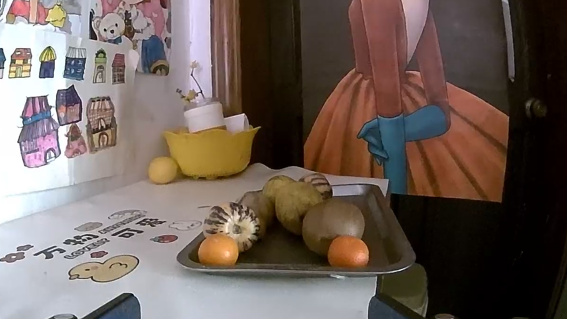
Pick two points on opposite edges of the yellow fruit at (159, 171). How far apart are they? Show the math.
True size ≈ 6.4 cm
Endpoints: (148, 177), (177, 164)
Size in the image = √((177 − 148)² + (177 − 164)²) = 32 px
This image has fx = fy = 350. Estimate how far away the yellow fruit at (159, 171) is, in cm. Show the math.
Distance = focal length × true size / size in the image = 350 × 6.4 / 32 = 70.0 cm
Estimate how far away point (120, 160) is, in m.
0.649
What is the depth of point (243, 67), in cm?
81.4
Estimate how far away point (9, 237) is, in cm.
37.9
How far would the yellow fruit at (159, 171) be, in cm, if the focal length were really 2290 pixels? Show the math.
Distance = focal length × true size / size in the image = 2290 × 6.4 / 32 = 458.0 cm
